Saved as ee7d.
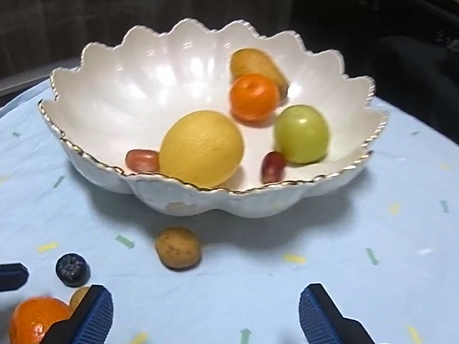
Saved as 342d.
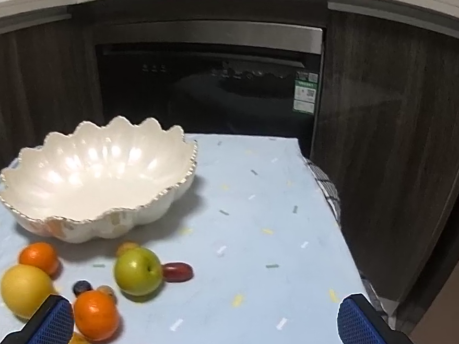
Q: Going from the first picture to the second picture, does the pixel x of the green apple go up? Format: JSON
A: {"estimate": "no"}
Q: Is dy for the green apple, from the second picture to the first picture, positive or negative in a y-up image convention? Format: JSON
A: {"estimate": "positive"}
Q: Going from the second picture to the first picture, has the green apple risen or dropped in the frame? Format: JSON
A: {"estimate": "risen"}
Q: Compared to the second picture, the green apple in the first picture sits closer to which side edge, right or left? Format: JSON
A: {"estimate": "right"}
